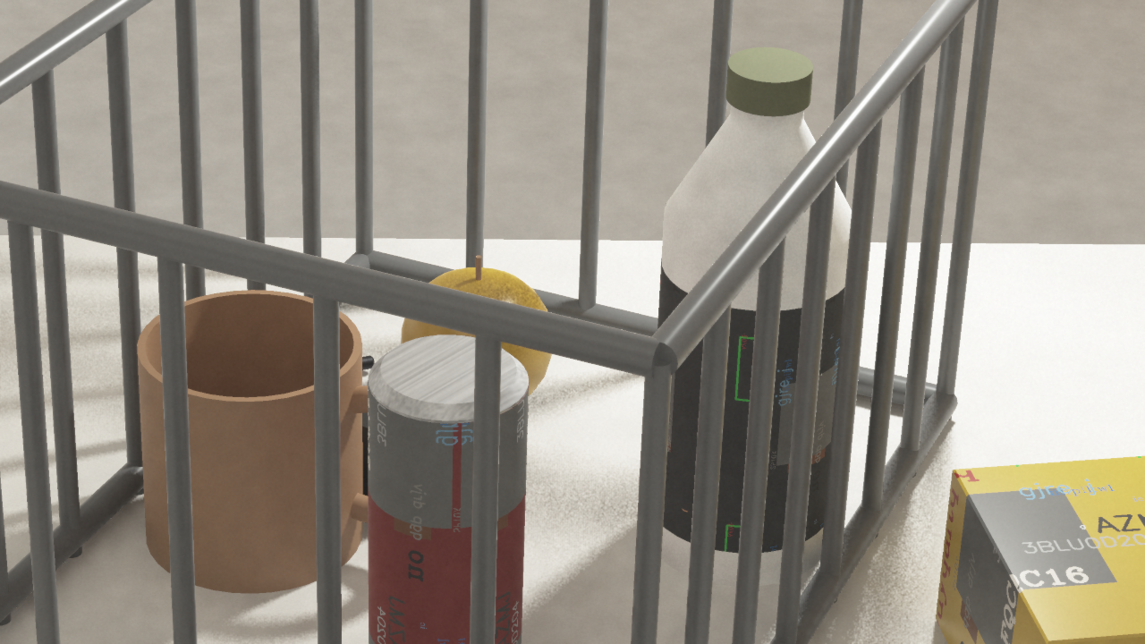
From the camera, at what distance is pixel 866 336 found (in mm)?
1263

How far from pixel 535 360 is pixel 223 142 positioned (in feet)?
5.656

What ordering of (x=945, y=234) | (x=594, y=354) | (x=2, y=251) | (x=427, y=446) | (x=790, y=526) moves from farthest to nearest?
(x=945, y=234) > (x=2, y=251) > (x=790, y=526) > (x=427, y=446) > (x=594, y=354)

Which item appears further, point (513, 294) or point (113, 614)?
point (513, 294)

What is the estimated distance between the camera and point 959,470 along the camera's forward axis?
1.046 m

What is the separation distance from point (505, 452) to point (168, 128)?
1.972 metres

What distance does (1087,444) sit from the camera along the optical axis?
1.192 metres

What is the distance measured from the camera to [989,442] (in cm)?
119.1

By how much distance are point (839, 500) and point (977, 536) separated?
0.061m

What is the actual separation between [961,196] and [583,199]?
0.165 m

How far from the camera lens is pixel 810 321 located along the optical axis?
976 mm

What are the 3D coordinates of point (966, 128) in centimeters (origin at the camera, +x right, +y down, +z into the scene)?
(15.4, -7.5, 114.0)

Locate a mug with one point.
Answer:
(251, 440)

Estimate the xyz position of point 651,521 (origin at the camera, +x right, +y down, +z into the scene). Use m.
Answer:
(0.023, 0.059, 0.856)

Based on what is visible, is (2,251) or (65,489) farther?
(2,251)

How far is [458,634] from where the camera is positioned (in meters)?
0.984

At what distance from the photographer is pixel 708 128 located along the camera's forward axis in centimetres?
118.7

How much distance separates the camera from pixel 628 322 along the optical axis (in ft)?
4.082
